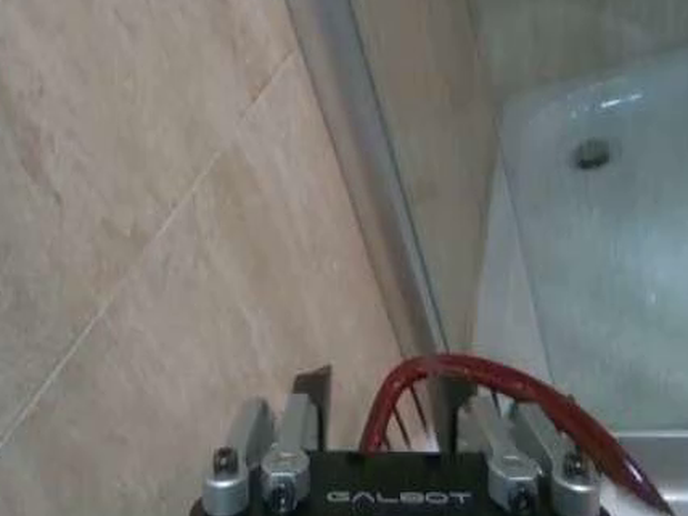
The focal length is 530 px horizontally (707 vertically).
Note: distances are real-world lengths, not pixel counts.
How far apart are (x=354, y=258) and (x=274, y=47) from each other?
0.480 ft

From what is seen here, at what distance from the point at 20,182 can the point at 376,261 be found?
0.301 metres

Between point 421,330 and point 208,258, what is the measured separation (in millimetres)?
245

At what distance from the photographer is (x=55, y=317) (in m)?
0.213

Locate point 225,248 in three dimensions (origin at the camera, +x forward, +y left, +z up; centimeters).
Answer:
(30.5, 6.7, 0.5)

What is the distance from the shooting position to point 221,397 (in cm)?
29.1

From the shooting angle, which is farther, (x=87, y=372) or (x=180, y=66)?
(x=180, y=66)

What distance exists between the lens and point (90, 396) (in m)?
0.225

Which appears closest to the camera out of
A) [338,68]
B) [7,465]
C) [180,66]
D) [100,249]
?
[7,465]

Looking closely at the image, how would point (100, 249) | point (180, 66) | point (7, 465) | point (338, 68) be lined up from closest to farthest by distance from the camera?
point (7, 465) → point (100, 249) → point (180, 66) → point (338, 68)

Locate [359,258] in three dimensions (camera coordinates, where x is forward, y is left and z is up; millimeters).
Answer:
(448, -14, 1)

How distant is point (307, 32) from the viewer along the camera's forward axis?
1.285 ft

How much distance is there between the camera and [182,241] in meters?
0.276

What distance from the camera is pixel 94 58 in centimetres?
23.5

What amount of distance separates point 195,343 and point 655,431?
431 mm

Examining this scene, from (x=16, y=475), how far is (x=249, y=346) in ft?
0.450

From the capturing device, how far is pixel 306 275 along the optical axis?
0.375m

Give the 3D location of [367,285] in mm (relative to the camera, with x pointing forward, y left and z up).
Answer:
(454, -21, -17)

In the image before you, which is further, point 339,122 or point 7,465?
point 339,122

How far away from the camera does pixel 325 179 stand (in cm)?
41.2

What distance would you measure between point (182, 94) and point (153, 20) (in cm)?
3.1

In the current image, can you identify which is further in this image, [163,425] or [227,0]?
[227,0]

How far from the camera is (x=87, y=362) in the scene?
224 mm
